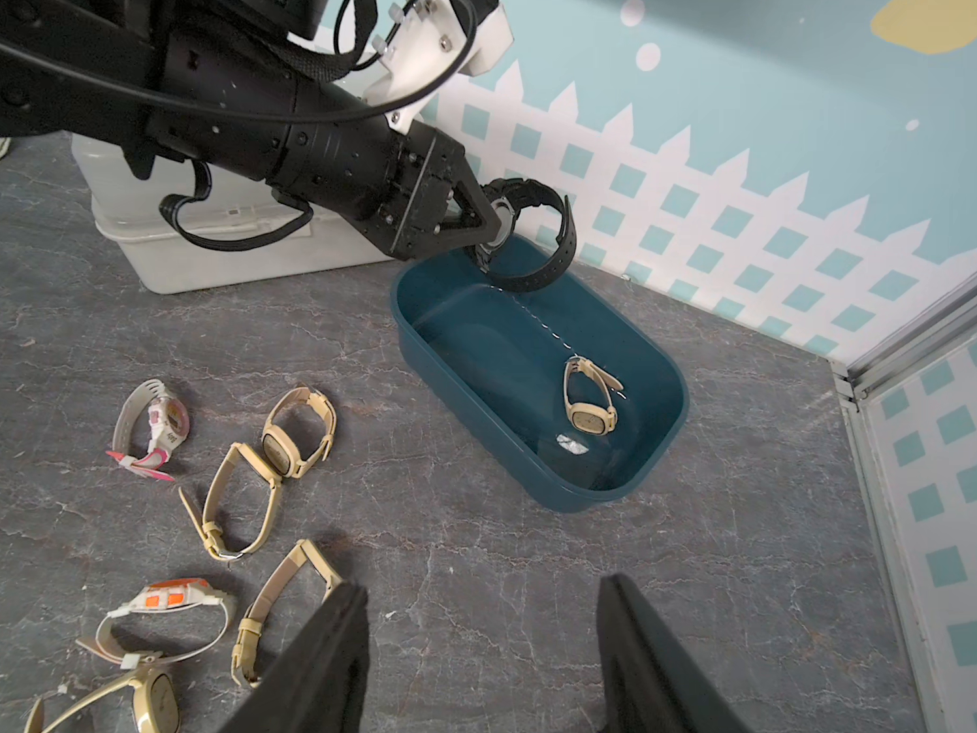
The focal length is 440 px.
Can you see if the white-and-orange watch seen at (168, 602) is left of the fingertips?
Yep
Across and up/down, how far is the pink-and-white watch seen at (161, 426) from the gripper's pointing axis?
Left: 21.9 cm and down: 8.0 cm
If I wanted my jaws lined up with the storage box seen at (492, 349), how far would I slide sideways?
Right: 0.9 cm
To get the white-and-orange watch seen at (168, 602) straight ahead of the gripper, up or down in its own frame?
Down
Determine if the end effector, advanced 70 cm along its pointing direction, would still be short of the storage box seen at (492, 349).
Nope
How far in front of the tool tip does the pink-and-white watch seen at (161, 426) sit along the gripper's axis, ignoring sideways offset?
18.5 cm
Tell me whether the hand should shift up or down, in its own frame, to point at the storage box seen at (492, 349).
Down
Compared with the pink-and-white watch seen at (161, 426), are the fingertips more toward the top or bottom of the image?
Bottom
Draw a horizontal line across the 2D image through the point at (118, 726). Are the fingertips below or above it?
Above
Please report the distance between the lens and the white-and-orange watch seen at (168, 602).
24.3 cm
